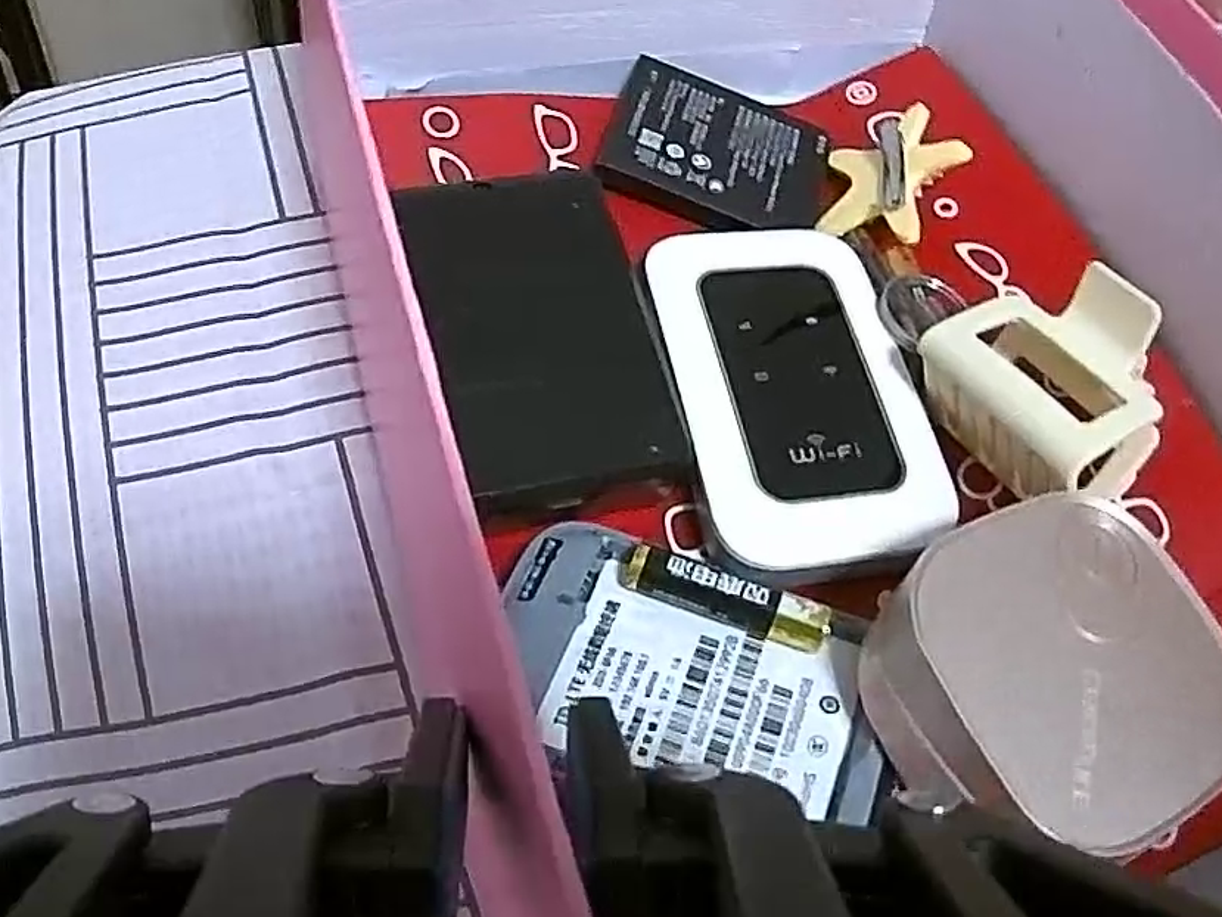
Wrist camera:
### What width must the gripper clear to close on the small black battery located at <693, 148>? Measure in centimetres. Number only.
6.6

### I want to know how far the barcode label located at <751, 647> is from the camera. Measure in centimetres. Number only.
22.6

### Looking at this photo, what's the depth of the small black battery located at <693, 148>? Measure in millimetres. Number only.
305

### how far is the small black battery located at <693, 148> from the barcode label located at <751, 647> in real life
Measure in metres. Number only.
0.152

